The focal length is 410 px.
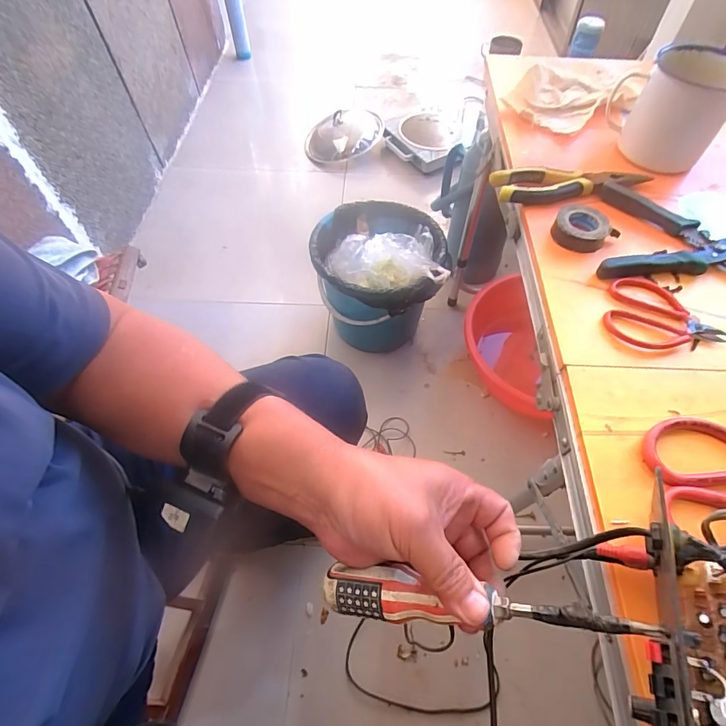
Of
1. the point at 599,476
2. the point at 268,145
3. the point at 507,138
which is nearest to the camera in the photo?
the point at 599,476

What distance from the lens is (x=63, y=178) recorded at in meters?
1.002

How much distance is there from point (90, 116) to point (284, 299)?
0.662 m

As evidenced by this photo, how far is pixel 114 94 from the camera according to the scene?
1222 millimetres

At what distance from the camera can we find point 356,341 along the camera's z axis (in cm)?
105.0

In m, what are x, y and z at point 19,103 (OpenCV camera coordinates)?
(-0.687, -0.520, 0.887)

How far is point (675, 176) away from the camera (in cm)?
49.8

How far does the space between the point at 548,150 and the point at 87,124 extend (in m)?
1.133

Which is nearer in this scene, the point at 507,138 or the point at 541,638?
the point at 507,138

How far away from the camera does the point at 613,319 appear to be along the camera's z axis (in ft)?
1.213

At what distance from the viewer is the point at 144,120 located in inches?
54.40

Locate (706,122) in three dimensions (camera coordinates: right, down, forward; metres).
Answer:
(0.387, -0.269, 0.459)

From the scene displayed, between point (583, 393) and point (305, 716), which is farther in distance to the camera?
point (305, 716)

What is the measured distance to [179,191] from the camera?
1495mm

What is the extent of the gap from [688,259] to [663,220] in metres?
0.066

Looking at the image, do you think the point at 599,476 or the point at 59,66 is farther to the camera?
the point at 59,66

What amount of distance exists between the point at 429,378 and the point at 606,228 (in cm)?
59.3

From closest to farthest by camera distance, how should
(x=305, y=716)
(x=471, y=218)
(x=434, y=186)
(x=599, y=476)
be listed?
(x=599, y=476) → (x=305, y=716) → (x=471, y=218) → (x=434, y=186)

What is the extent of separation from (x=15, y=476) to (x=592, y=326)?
0.433 metres

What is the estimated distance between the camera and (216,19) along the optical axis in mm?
2038

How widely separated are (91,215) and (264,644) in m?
1.075

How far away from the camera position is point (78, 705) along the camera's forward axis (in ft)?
0.807

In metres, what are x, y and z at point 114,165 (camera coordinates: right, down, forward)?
(-0.678, -0.539, 1.190)
